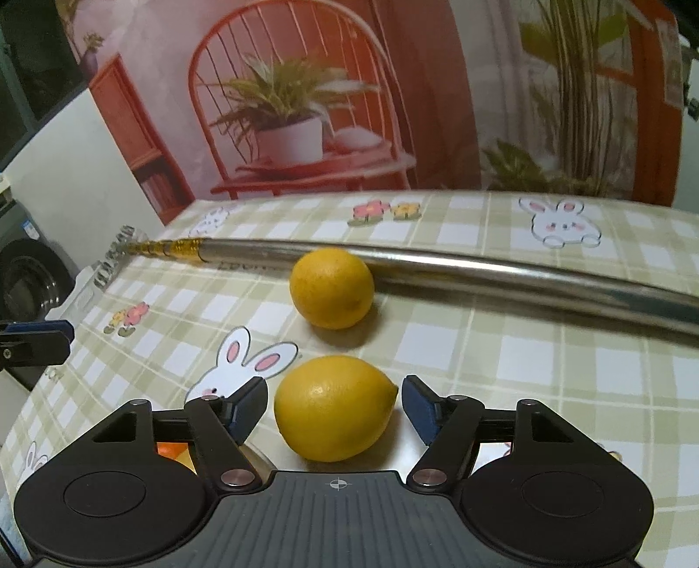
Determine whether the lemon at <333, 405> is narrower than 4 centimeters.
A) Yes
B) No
B
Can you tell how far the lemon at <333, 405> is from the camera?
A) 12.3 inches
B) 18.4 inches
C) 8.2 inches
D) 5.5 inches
D
